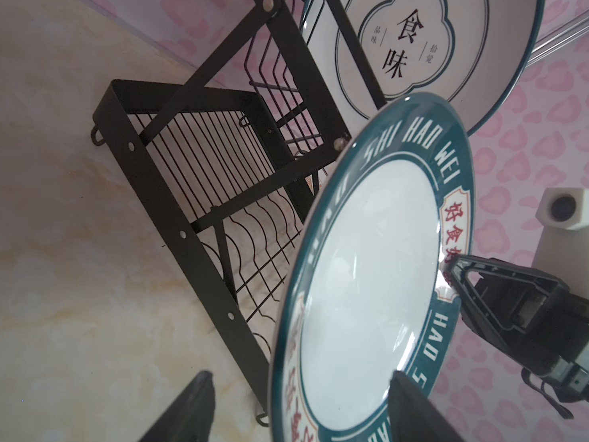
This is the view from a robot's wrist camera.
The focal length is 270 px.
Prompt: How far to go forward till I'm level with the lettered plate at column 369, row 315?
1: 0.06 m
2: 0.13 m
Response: 1

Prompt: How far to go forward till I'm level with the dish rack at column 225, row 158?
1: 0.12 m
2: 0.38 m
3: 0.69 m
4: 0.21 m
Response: 2

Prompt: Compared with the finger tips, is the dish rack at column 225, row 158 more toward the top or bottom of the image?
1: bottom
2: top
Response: 2

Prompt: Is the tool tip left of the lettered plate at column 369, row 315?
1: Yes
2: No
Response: 1

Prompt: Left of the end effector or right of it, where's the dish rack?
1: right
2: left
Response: 2

